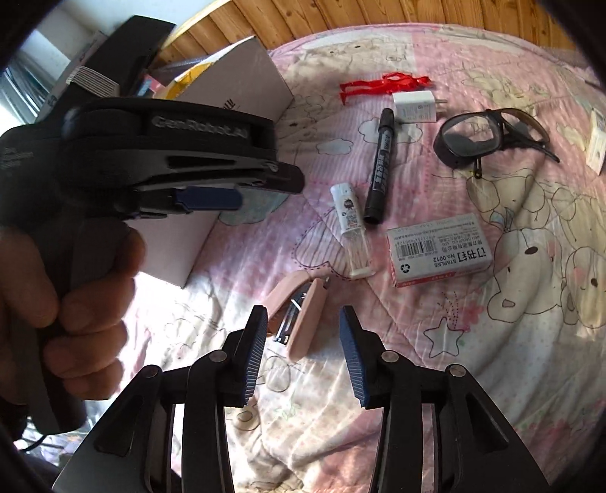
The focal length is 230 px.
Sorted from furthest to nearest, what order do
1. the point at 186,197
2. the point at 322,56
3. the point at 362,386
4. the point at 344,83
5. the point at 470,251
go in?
the point at 322,56 > the point at 344,83 > the point at 186,197 > the point at 470,251 > the point at 362,386

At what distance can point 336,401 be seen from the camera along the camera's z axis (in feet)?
0.43

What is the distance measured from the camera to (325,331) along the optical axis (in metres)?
0.16

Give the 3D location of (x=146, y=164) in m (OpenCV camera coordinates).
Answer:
(-0.051, -0.029, 0.061)

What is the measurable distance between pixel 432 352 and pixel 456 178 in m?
0.14

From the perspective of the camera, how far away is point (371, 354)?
0.08 meters

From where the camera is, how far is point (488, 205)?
0.14m

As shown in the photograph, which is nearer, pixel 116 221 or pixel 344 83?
pixel 116 221

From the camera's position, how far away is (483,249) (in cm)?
11.6

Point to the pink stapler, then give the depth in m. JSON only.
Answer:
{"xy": [299, 315], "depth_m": 0.148}

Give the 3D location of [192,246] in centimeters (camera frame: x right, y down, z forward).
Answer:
(-11.7, -0.5, 23.4)

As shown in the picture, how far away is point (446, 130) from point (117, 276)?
0.26 m

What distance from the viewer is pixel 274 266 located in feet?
0.64

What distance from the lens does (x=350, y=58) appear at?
300 millimetres

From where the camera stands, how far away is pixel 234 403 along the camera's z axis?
0.214 feet

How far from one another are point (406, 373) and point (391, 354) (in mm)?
12

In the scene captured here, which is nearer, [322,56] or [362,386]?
[362,386]

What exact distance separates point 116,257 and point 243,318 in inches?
4.91
